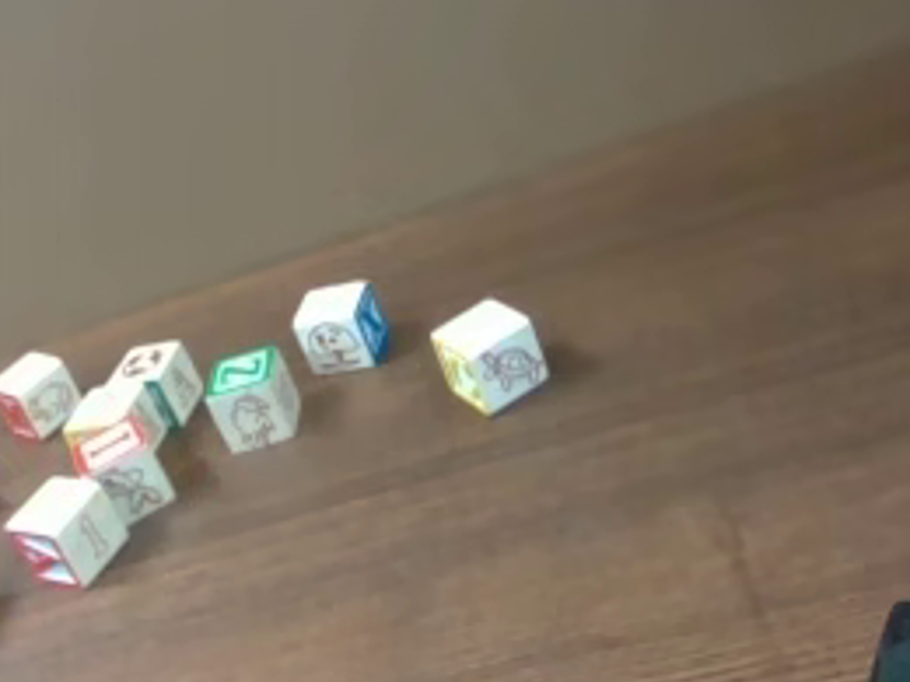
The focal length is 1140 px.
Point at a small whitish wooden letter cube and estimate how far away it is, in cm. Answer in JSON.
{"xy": [484, 344], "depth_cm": 44.4}
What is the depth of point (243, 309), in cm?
61.6
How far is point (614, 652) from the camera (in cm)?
32.6
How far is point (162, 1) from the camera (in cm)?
59.1
